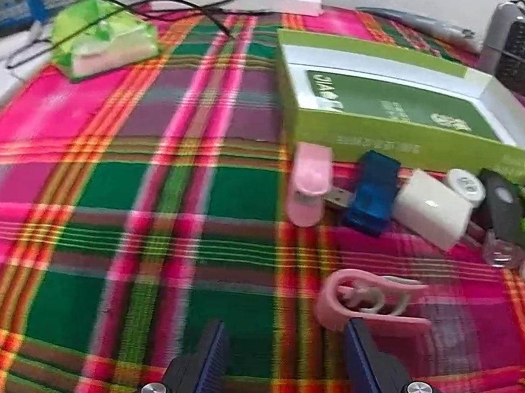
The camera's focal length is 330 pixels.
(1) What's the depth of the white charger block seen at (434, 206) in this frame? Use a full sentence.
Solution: From the viewpoint of this photo, the white charger block seen at (434, 206) is 15.8 cm away.
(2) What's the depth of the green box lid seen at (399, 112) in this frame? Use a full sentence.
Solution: From the viewpoint of this photo, the green box lid seen at (399, 112) is 24.4 cm away.
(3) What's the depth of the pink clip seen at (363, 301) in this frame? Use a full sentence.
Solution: From the viewpoint of this photo, the pink clip seen at (363, 301) is 13.3 cm away.
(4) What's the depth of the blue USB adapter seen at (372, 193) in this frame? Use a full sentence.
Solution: From the viewpoint of this photo, the blue USB adapter seen at (372, 193) is 16.2 cm away.
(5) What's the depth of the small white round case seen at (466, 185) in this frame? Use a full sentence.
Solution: From the viewpoint of this photo, the small white round case seen at (466, 185) is 17.5 cm away.
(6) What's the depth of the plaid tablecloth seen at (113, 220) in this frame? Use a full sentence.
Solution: From the viewpoint of this photo, the plaid tablecloth seen at (113, 220) is 15.2 cm away.
